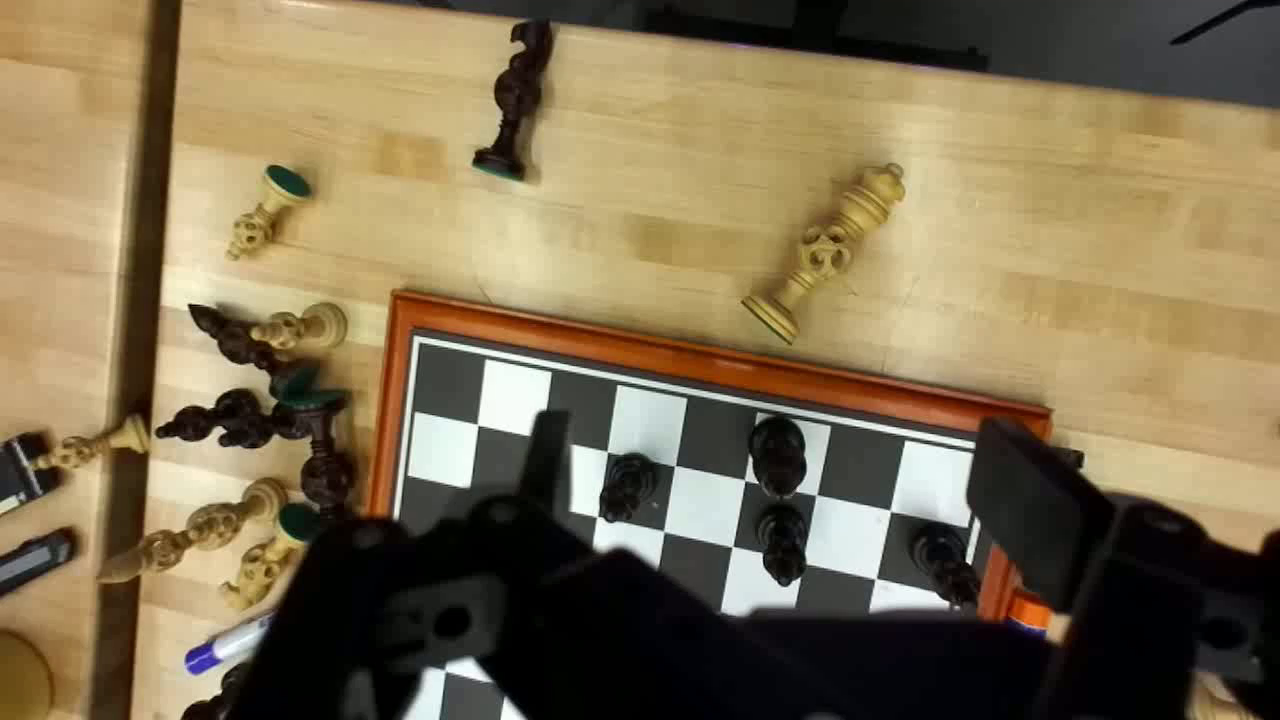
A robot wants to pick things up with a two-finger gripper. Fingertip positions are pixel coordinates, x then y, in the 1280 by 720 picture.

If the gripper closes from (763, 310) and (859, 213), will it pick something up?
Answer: No

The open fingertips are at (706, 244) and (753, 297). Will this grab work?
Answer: No

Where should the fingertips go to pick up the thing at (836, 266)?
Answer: [[794, 217], [862, 274]]

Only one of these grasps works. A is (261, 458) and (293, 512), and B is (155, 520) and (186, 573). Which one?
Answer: B

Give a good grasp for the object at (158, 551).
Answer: [[158, 518], [257, 611]]

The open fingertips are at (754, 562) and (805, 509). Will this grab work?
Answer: Yes

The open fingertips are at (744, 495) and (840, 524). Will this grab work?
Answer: No

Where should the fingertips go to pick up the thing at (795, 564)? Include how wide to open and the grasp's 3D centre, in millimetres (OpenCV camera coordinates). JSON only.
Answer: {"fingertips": [[742, 533], [821, 535]], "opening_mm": 42, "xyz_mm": [75, 93, 394]}

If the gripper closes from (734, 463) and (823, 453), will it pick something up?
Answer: Yes

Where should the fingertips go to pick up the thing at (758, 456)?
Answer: [[731, 449], [825, 452]]

